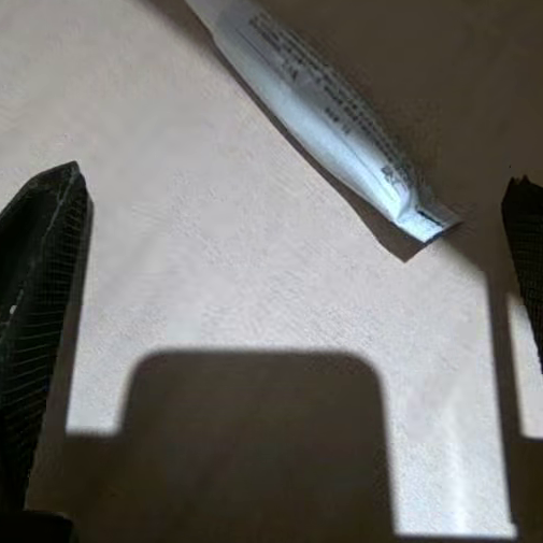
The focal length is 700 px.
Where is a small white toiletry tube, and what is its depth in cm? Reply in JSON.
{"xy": [319, 103], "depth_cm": 13.5}
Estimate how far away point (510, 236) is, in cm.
11.5
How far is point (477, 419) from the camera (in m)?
0.118
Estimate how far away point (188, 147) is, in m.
0.139
